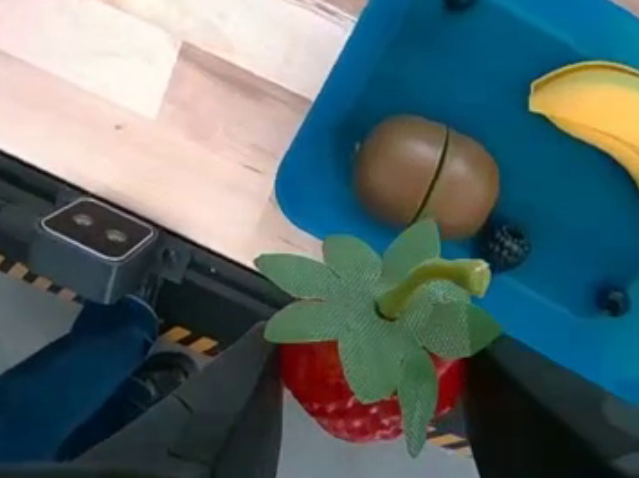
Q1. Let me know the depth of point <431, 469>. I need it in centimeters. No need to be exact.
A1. Depth: 133 centimeters.

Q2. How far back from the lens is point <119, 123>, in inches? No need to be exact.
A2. Close to 12 inches.

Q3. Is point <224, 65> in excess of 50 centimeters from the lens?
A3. no

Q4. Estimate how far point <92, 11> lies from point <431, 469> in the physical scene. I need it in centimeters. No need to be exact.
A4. approx 128 centimeters

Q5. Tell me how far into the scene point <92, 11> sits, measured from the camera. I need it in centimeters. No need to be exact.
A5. That's 29 centimeters.

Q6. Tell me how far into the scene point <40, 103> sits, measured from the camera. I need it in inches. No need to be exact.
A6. About 12 inches.

